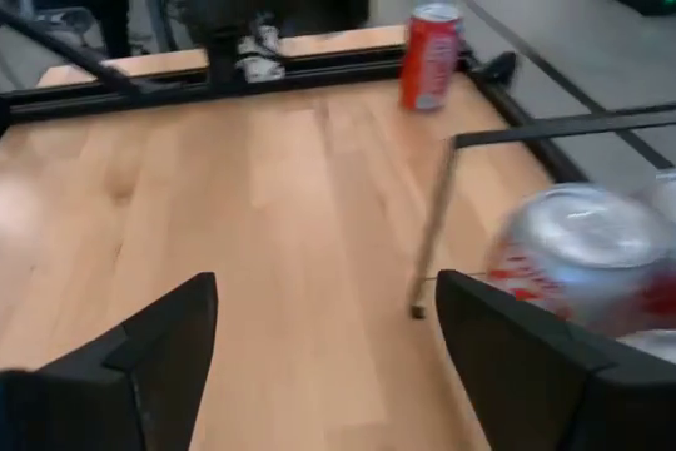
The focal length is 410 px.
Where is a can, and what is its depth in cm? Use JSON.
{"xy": [433, 25], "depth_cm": 46.9}
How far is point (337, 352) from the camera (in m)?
0.333
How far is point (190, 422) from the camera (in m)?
0.088
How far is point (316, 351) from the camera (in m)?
0.336
